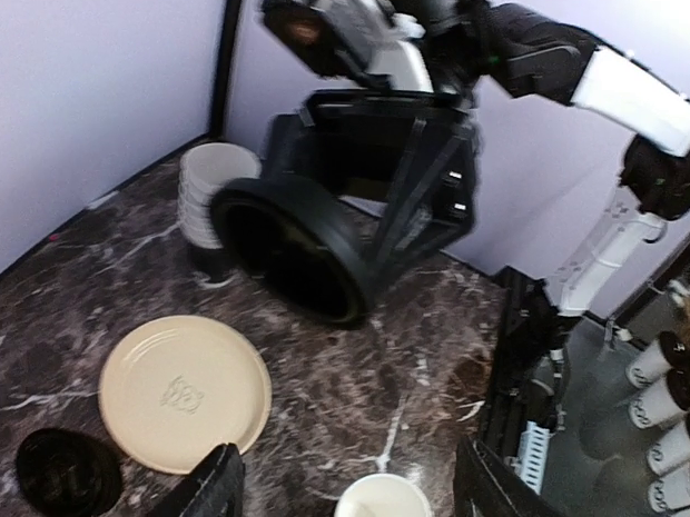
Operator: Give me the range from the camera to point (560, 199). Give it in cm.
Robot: Roughly 63.6 cm.
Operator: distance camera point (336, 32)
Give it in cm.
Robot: Somewhere near 13.5 cm.
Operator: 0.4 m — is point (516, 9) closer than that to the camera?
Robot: yes
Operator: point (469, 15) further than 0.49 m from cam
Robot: no
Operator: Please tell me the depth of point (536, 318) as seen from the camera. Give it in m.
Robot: Its depth is about 0.505 m.
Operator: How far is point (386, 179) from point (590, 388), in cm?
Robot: Somewhere around 63.1 cm.
